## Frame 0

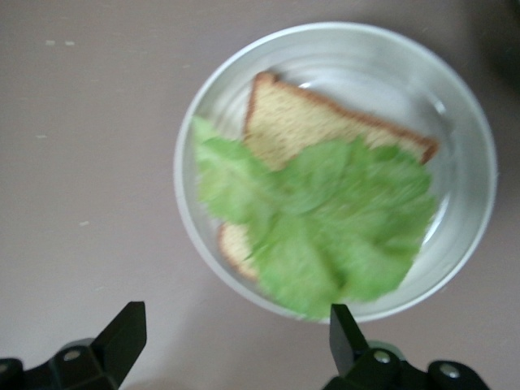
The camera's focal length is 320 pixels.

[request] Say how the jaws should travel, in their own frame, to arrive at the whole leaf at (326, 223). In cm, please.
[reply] 5.3 cm to the right, then 3.8 cm up, then 4.3 cm forward.
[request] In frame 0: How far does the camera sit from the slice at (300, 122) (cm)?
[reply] Roughly 19.8 cm.
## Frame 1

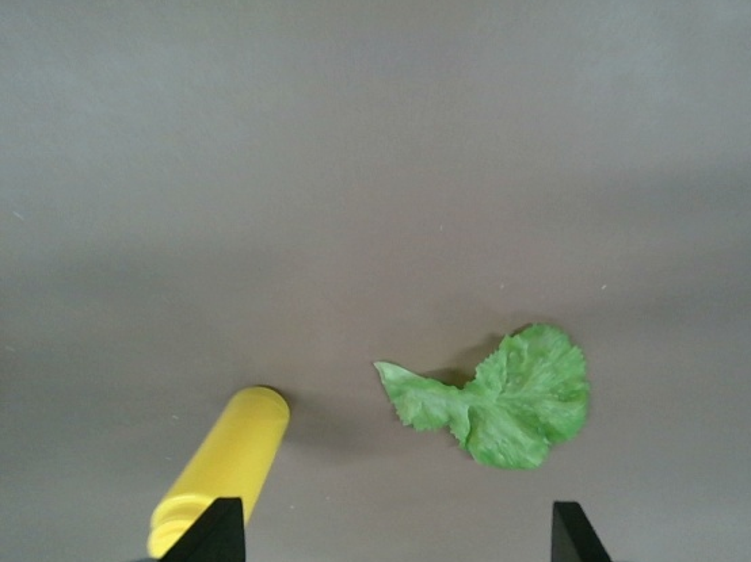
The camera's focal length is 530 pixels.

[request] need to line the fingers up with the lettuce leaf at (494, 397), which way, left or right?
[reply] Right.
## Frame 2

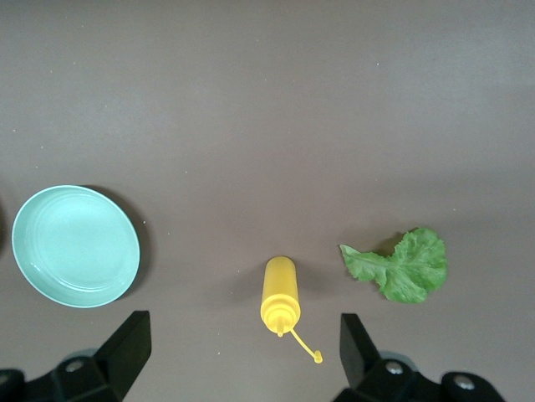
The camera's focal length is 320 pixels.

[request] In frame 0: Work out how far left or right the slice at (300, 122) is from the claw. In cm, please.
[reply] 3.5 cm to the right.
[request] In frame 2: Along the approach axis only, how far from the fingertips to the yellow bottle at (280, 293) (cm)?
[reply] Roughly 21.5 cm.
